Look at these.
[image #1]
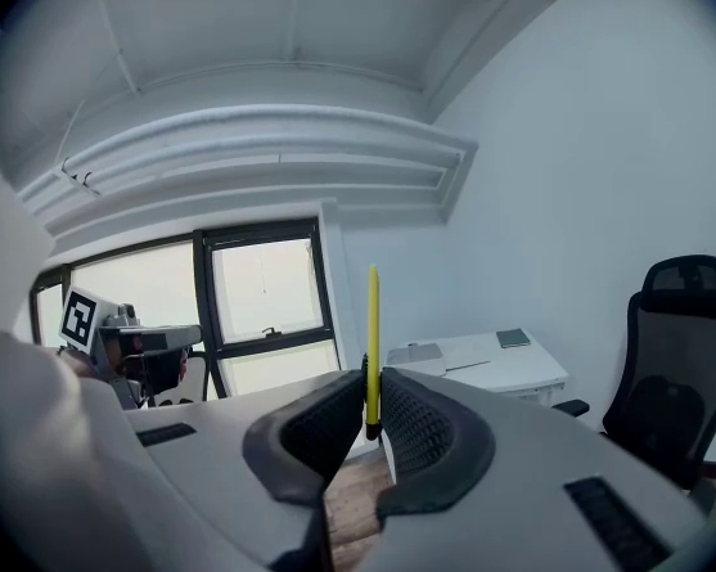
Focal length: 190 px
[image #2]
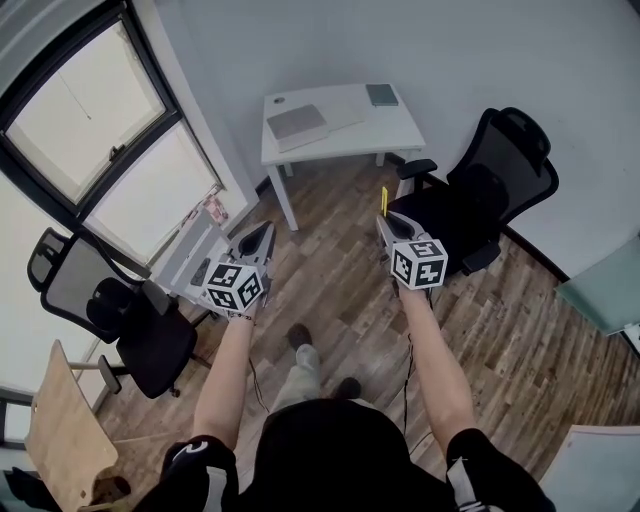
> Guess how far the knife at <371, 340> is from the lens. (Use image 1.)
Around 0.11 metres.
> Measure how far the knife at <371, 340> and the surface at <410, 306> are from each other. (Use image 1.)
Close to 1.31 metres.
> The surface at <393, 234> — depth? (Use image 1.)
Roughly 1.36 metres.
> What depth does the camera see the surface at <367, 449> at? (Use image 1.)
Somewhere near 1.27 metres.
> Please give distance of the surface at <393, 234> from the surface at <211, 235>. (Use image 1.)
1.32 metres or so.
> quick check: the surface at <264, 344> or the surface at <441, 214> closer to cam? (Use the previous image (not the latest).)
The surface at <264, 344> is nearer.
